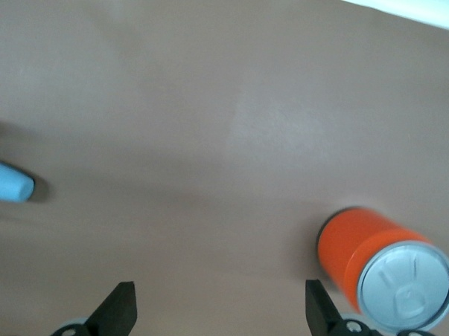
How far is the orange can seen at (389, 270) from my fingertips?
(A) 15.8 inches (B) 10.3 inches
(A)
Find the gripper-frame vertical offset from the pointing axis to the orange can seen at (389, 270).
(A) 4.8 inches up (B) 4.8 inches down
(B)
